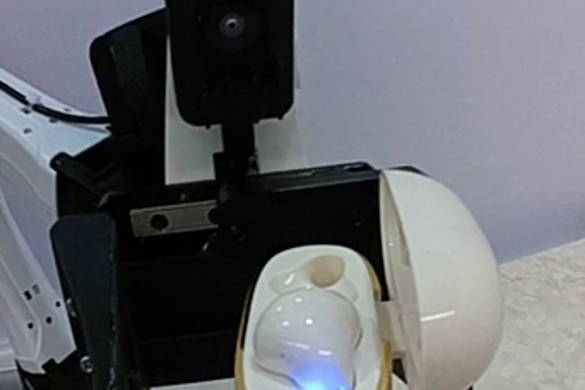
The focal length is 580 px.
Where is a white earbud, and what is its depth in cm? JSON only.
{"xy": [307, 332], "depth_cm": 7.5}
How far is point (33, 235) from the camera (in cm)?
67.2
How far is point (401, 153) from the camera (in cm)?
74.2
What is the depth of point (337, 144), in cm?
71.6
